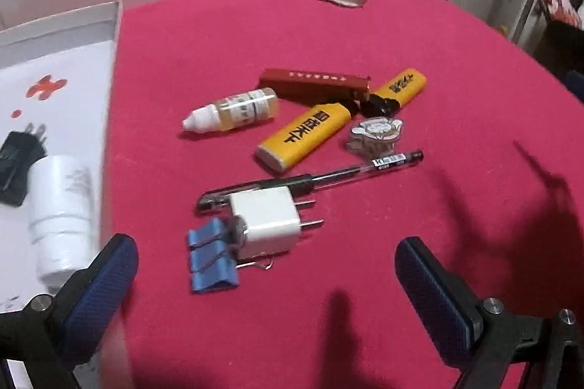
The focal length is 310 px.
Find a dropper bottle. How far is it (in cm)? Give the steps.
Location: (232, 116)
Endpoints: (182, 126), (277, 100)
Apparent span = sqrt((277 - 182)**2 + (126 - 100)**2) = 98 px
Actual span ~ 6.2 cm
Distance from the camera = focal length * actual span / apparent span = 310 * 6.2 / 98 = 19.6 cm
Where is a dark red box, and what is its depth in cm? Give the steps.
Location: (315, 82)
Endpoints: (257, 84), (370, 93)
Apparent span = sqrt((370 - 257)**2 + (93 - 84)**2) = 113 px
Actual span ~ 8.0 cm
Distance from the camera = focal length * actual span / apparent span = 310 * 8.0 / 113 = 21.9 cm
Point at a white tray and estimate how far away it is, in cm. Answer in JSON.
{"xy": [86, 110], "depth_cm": 20.1}
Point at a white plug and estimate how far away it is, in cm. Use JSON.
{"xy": [268, 224], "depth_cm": 13.1}
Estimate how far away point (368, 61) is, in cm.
26.7
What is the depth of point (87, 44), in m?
0.258
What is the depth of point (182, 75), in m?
0.233
